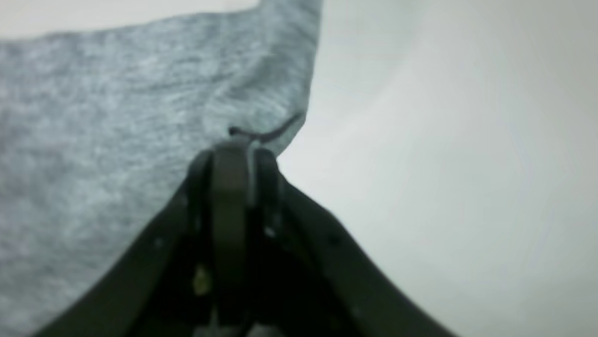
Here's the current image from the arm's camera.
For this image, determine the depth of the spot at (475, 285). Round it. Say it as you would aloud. thirteen centimetres
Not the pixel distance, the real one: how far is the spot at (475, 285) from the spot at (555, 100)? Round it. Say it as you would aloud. six centimetres
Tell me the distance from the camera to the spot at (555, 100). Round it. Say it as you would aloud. thirteen centimetres
